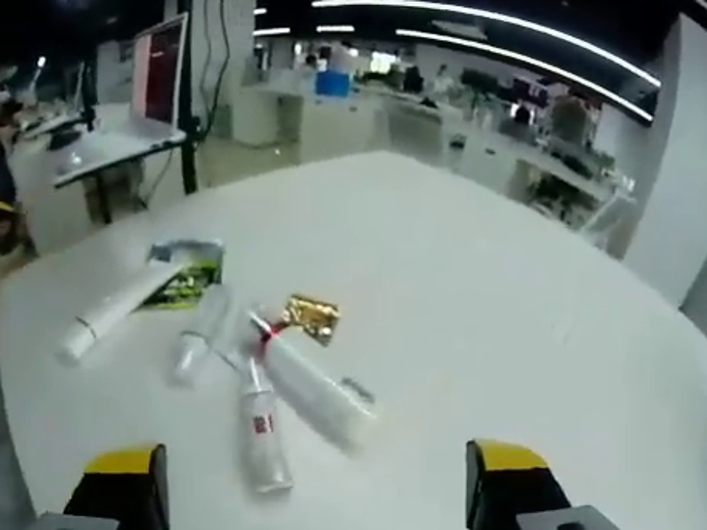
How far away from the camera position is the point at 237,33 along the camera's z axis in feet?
11.154

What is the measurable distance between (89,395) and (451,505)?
34.9 centimetres

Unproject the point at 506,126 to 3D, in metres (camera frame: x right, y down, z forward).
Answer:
(1.983, -1.811, 3.637)

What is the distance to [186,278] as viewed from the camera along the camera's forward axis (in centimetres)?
38.6

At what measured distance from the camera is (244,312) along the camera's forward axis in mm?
359

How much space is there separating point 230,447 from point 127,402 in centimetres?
11.1

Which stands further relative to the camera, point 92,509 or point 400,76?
point 400,76

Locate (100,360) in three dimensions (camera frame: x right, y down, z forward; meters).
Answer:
(-0.264, 0.094, 0.257)

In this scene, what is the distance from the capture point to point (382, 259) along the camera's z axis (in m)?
0.501

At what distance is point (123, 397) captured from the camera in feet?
0.761

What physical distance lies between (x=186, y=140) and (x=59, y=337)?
433 millimetres

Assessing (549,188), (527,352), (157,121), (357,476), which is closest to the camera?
(357,476)

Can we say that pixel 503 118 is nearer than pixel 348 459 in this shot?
No

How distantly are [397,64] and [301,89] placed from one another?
2.990 m

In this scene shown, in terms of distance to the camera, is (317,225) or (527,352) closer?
(527,352)

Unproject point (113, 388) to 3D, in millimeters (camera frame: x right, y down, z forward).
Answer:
(-229, 114, 237)

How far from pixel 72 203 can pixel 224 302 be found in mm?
1733

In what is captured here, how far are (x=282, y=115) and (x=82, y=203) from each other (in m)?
2.429

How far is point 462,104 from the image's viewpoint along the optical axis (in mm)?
4827

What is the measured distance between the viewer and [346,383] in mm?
255

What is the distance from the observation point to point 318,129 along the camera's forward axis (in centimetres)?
274.6

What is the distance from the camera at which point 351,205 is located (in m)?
0.660

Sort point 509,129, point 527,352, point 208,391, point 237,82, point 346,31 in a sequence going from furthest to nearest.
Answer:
point 346,31
point 509,129
point 237,82
point 527,352
point 208,391
